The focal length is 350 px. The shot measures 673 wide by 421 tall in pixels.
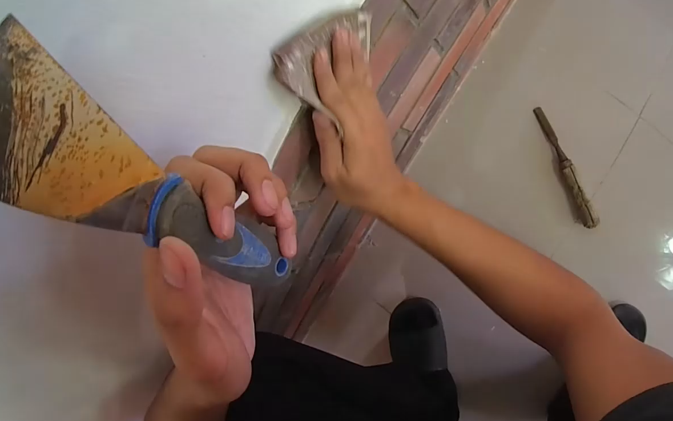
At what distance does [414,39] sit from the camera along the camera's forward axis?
1.220 ft

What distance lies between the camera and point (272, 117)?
0.293 m

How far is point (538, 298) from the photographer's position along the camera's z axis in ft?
0.930

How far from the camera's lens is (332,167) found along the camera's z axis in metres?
0.324

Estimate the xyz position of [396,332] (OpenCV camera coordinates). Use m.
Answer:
(0.114, 0.244, 0.666)

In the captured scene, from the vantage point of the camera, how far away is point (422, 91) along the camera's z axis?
487mm

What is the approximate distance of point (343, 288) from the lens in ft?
3.085

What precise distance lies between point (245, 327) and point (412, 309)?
49.3 cm

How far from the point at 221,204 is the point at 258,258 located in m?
0.046

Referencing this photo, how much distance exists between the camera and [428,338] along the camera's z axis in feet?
2.036

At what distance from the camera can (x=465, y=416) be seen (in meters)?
0.605

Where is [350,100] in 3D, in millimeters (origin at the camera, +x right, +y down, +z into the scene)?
(10, -97, 300)

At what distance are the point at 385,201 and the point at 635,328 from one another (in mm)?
514

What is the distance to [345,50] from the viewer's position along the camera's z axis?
280mm

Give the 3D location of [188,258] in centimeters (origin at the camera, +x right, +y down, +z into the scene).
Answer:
(-5.1, 1.6, 11.1)
